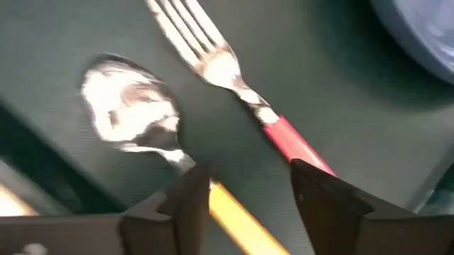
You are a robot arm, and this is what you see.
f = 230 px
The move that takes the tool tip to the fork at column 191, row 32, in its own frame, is 33 mm left, 64 mm up and 55 mm forward.
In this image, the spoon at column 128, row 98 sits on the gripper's left.
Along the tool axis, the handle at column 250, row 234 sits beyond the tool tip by 13 mm.
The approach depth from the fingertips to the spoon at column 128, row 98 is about 34 mm.
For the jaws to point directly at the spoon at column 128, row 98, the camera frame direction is up.
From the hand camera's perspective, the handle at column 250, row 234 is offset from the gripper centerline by 53 mm down.
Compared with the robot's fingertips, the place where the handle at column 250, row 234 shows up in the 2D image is lower.
